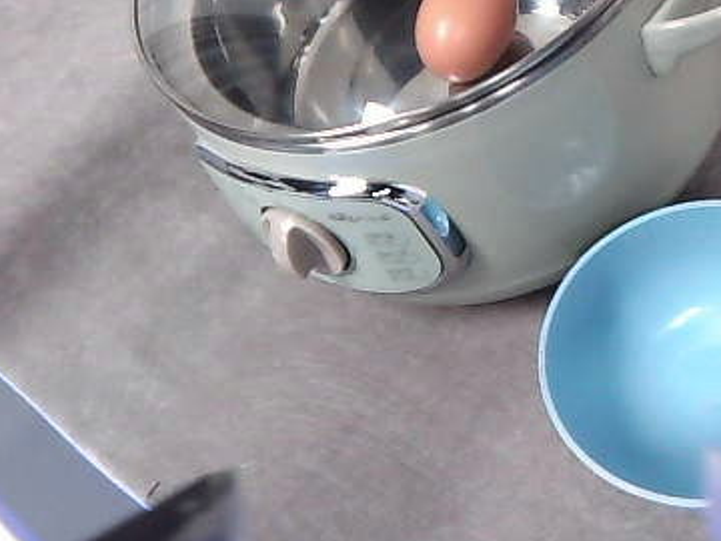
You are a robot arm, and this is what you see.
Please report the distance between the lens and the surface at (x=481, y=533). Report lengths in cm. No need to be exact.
It's 37 cm away.

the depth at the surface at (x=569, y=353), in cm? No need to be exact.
35 cm.

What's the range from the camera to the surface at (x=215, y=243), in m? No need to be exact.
I'd estimate 0.52 m.

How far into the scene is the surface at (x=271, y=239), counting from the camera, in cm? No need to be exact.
About 37 cm.

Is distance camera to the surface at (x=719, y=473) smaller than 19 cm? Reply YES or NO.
YES

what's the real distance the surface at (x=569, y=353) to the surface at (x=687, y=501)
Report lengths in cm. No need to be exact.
Around 8 cm, point to point.

